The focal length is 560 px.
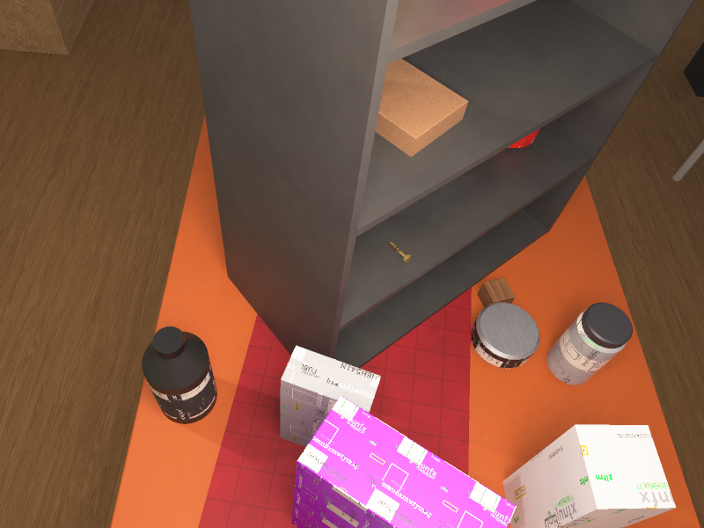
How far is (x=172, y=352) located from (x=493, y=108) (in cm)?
38.8

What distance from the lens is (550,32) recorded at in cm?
62.0

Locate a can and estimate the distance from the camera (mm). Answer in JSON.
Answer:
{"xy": [504, 335], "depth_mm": 722}

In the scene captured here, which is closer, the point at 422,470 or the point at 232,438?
the point at 422,470

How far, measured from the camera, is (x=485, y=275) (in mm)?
810

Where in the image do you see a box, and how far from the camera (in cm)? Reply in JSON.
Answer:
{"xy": [590, 480], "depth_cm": 46.4}

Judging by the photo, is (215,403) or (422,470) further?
(215,403)

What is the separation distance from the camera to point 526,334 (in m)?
0.727

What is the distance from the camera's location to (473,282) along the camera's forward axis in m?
0.799

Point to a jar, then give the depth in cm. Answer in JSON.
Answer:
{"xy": [590, 343], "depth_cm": 65.4}

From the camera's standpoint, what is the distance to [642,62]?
604 mm

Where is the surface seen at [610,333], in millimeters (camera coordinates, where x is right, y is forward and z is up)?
(298, 643, -80)

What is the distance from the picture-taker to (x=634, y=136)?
217.1 centimetres

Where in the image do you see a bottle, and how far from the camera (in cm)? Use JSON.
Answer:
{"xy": [179, 375], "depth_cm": 56.5}

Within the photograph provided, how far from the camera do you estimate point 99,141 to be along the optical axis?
1.863 meters

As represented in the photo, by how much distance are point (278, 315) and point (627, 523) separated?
0.415 metres

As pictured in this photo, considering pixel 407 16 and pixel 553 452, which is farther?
pixel 553 452

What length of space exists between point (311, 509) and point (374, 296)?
0.212m

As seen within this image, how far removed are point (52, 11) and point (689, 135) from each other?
7.961 feet

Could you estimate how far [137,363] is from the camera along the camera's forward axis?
1.434m

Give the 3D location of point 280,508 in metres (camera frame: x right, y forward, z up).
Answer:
(-0.078, 0.608, -0.266)
